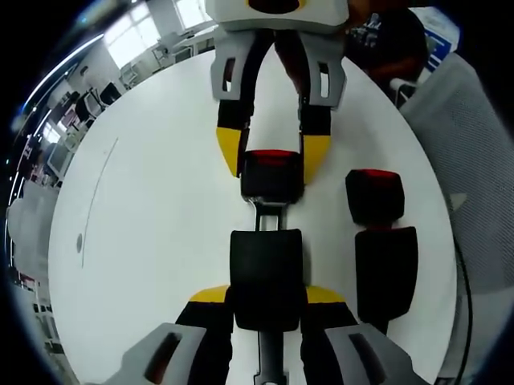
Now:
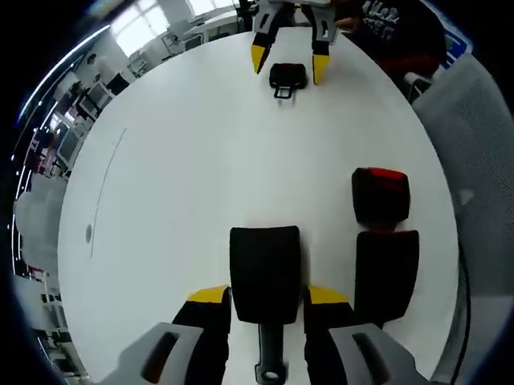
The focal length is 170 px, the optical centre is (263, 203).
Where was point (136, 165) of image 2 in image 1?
[128, 172]
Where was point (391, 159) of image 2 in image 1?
[383, 162]
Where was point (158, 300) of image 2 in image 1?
[151, 311]
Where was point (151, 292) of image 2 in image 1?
[143, 303]
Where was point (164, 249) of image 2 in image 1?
[156, 258]
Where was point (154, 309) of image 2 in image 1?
[147, 321]
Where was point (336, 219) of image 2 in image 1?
[333, 220]
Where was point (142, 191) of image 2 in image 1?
[134, 198]
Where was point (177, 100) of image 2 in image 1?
[170, 109]
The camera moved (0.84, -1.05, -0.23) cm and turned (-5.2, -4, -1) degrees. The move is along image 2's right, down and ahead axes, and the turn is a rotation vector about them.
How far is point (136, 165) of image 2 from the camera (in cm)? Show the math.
Same point in image 1: (128, 172)
Lens distortion: too large to triangulate
Estimated depth ~ 22.5 cm
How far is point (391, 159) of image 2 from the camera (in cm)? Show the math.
Same point in image 1: (383, 162)
Lens distortion: too large to triangulate
Estimated depth ~ 15.2 cm
